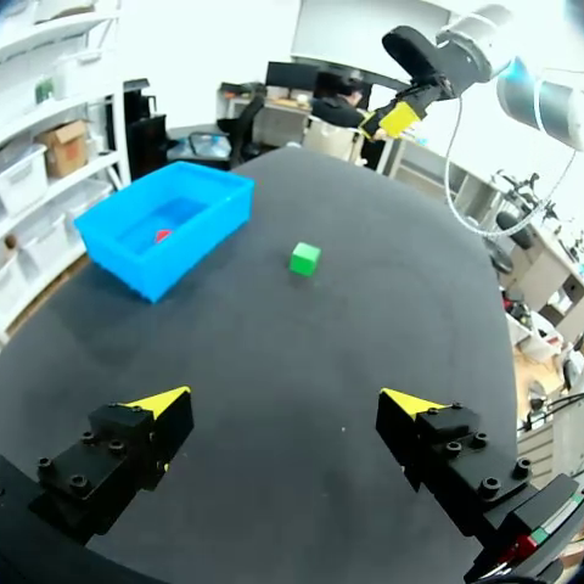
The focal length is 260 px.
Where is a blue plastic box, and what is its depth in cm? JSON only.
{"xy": [189, 201], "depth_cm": 42.4}
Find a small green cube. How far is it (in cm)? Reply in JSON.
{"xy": [304, 258], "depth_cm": 32.6}
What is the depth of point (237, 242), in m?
0.370
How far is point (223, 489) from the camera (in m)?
0.162
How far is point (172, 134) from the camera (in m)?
1.570
